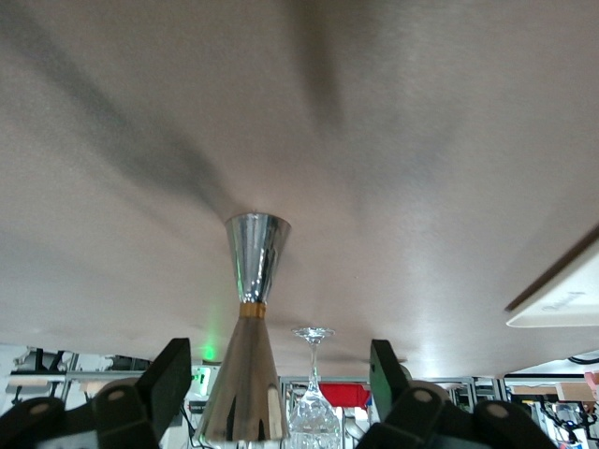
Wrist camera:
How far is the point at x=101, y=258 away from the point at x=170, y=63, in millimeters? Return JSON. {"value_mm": 215}
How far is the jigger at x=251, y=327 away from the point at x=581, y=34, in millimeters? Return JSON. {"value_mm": 176}
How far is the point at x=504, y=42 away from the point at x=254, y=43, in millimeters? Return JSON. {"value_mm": 74}
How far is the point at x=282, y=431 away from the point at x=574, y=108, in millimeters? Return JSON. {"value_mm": 179}
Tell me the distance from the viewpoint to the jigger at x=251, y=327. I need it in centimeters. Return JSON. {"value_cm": 19.2}
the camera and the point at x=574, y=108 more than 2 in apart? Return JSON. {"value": true}
